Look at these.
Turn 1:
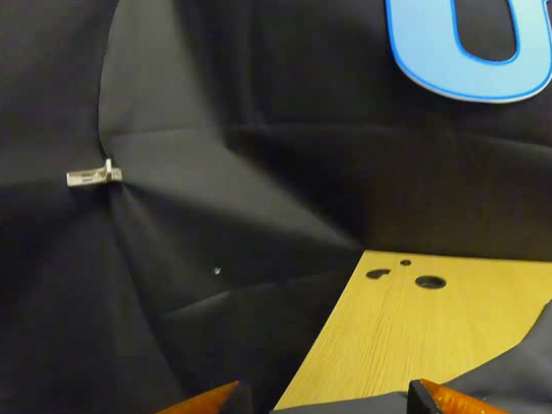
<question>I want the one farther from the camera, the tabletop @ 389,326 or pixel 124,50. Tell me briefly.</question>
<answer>Pixel 124,50 is deeper.</answer>
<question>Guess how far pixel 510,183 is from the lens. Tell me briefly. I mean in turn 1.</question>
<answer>Close to 46.1cm.</answer>
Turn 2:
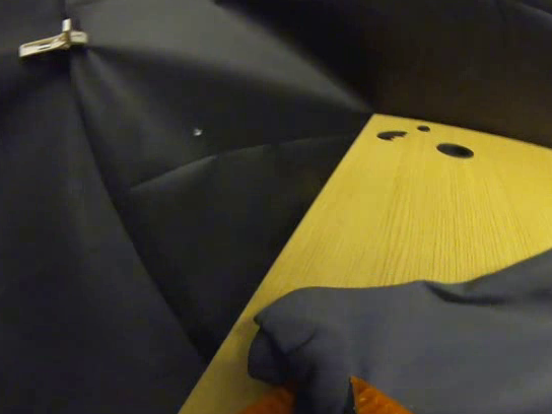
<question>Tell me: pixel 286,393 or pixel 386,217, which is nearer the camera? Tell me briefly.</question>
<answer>Pixel 286,393 sits closer.</answer>
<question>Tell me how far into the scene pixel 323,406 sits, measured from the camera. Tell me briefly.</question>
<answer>It's about 10.6cm away.</answer>
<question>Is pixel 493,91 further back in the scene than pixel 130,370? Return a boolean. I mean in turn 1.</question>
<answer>False</answer>
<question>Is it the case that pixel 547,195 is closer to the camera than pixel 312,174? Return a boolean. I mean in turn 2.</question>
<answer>True</answer>
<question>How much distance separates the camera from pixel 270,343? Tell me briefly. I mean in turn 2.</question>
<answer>Close to 15.0cm.</answer>
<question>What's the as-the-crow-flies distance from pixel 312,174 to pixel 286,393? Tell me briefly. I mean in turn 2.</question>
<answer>It comes to 49.3cm.</answer>
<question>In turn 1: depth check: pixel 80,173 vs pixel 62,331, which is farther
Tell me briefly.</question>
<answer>Pixel 80,173 is more distant.</answer>
